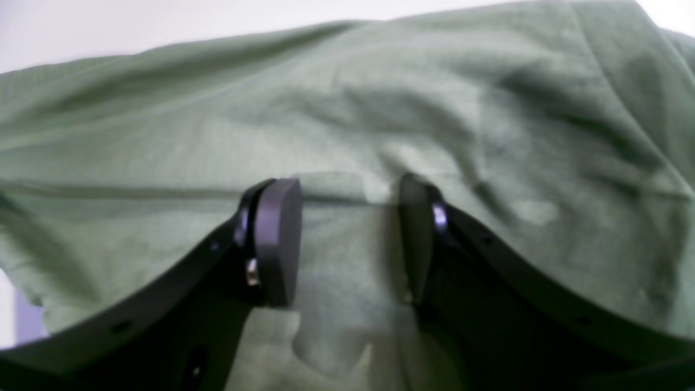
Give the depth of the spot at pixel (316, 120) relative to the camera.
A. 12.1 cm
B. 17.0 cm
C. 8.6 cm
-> A.
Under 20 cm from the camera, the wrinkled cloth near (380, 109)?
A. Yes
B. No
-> A.
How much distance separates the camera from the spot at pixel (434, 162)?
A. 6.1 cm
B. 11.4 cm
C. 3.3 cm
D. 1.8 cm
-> B.
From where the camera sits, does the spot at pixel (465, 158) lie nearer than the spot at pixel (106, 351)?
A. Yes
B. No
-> B.
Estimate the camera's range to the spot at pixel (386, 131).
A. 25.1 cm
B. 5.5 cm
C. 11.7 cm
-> C.
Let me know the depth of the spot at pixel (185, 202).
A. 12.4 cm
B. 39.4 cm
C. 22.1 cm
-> A.
